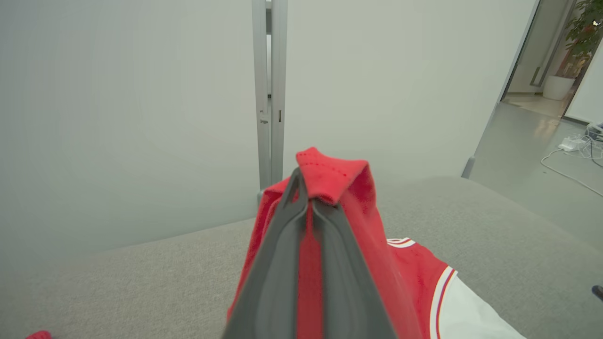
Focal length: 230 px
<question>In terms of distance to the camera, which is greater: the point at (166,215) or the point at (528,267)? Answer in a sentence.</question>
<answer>The point at (166,215) is further.</answer>
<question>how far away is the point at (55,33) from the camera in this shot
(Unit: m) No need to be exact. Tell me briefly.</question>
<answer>Around 0.41 m.</answer>
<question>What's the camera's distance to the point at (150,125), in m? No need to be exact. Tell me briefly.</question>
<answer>Roughly 0.54 m.</answer>
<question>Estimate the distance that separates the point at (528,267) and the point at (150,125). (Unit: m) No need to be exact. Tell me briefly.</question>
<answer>0.81 m or so.</answer>
